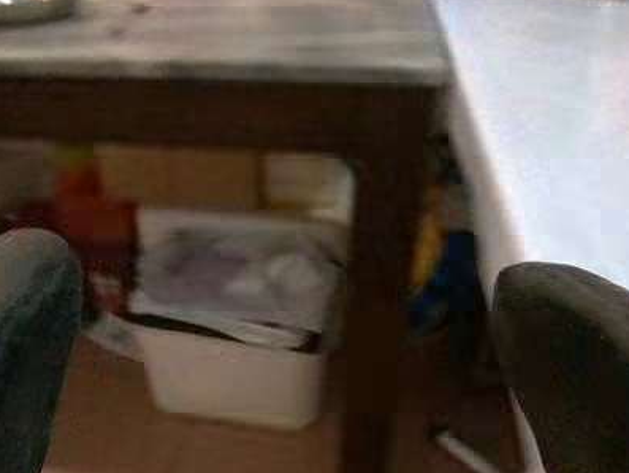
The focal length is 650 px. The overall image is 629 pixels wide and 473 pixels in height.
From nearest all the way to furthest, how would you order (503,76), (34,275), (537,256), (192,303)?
(34,275) → (537,256) → (503,76) → (192,303)

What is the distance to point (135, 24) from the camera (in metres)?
0.643

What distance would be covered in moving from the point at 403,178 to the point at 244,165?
1.804ft

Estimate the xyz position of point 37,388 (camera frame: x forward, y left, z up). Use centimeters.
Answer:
(7.6, 3.4, -1.9)

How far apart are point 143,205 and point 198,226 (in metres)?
0.119

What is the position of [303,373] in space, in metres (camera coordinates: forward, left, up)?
(0.963, 0.018, -0.204)

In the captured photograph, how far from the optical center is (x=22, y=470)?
74 millimetres

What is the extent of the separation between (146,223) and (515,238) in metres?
0.927

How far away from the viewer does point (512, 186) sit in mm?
334

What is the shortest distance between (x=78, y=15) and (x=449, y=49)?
0.400 m

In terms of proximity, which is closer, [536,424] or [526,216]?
[536,424]

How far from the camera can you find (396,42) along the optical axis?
1.893 ft

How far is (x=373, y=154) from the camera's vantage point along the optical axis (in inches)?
22.86

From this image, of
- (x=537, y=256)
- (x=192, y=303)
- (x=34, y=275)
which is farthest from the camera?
(x=192, y=303)

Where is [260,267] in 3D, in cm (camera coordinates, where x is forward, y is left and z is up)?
(102.1, 8.7, -4.9)

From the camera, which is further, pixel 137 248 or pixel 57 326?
pixel 137 248

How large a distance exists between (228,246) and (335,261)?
17.9 centimetres

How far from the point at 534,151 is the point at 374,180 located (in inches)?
9.36

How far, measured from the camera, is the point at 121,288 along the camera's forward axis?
1.237m

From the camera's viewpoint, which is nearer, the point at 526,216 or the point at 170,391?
the point at 526,216

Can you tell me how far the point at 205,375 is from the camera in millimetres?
1008

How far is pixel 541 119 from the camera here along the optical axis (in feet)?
1.355

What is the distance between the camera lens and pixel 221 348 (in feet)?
3.153
